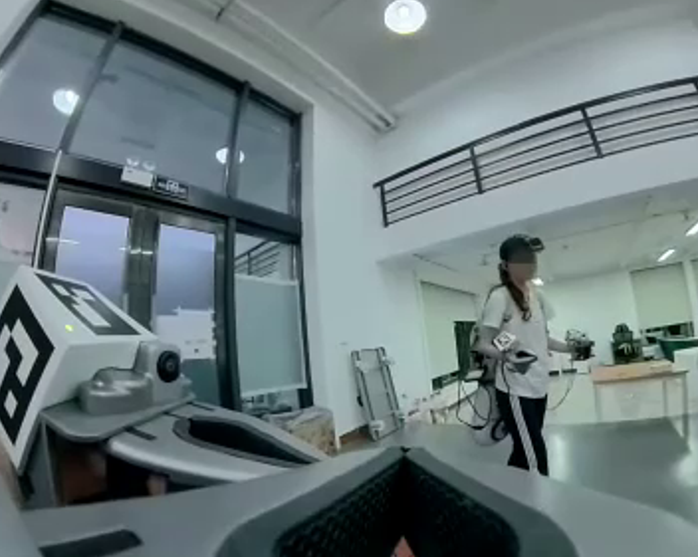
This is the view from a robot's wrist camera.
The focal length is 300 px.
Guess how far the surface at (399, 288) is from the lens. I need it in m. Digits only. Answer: 4.848
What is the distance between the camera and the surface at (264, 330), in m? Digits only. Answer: 3.327
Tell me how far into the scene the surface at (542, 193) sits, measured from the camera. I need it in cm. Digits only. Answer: 299.0
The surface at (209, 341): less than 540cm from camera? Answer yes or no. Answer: Yes
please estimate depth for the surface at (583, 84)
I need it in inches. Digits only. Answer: 109.6
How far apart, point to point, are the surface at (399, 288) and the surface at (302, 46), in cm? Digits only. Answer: 375.1
